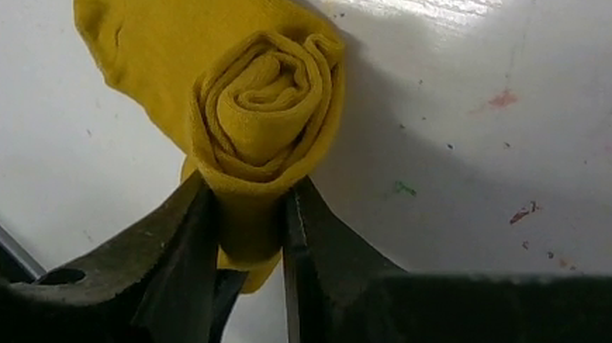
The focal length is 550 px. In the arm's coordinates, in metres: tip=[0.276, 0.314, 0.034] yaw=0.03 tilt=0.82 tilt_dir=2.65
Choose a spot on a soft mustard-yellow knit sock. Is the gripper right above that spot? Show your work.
Soft mustard-yellow knit sock: at (234, 69)
Where the gripper would land: (305, 143)
Offset right in the picture ≈ -0.005 m
Offset up in the picture ≈ 0.030 m
Picture right, in the arm's axes = (cos(yaw), sin(yaw)) = (cos(0.03), sin(0.03)) = (1.000, 0.030)
Picture up, in the arm's axes = (-sin(yaw), cos(yaw)) = (-0.030, 1.000)
Move = offset right × picture right + offset up × picture up = -0.005 × (1.000, 0.030) + 0.030 × (-0.030, 1.000) = (-0.006, 0.030) m
New position = tip + move = (0.276, 0.314) + (-0.006, 0.030) = (0.270, 0.344) m
Distance to move = √((-0.006)² + 0.030²) = 0.031 m
Lined up (within 0.02 m)? 0.031 ≥ 0.02, so no
